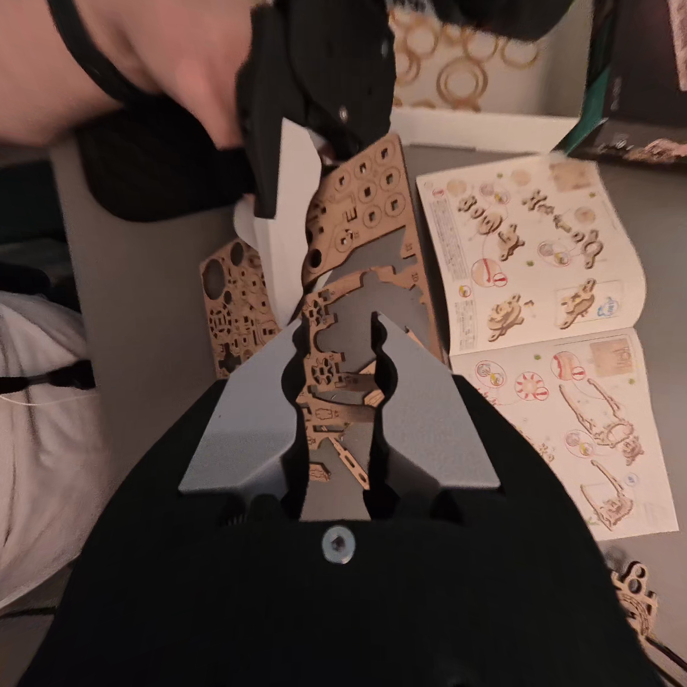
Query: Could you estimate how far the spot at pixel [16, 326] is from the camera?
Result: 27.7 centimetres
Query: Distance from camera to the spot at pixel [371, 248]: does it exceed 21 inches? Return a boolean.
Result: false
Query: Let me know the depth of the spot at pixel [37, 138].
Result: 23.1 centimetres
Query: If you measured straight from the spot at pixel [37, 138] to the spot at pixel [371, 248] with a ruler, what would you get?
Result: 28.2 centimetres
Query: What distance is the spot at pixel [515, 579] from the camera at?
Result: 4.6 centimetres
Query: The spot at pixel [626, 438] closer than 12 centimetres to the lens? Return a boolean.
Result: false
